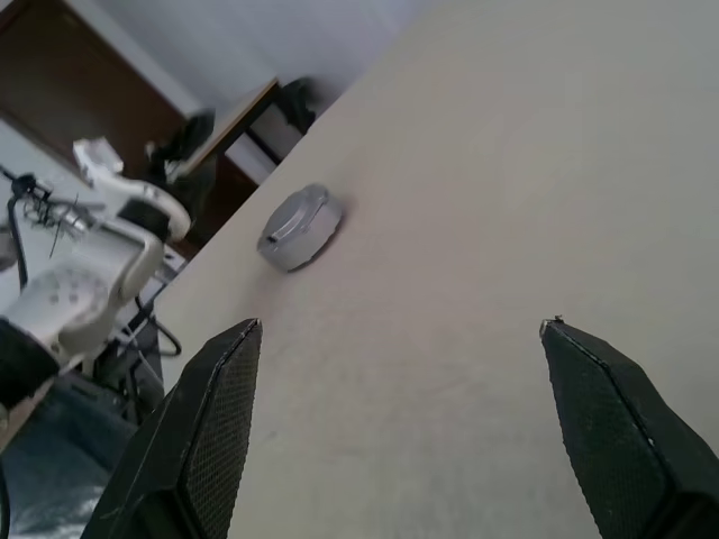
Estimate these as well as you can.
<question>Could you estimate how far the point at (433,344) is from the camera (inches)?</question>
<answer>9.6 inches</answer>
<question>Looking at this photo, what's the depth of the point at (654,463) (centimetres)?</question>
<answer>6.3 centimetres</answer>
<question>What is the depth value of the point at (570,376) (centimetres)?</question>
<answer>8.9 centimetres</answer>
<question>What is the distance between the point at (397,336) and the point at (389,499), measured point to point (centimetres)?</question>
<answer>9.5 centimetres</answer>
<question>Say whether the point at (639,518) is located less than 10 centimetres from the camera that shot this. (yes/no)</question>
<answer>yes</answer>
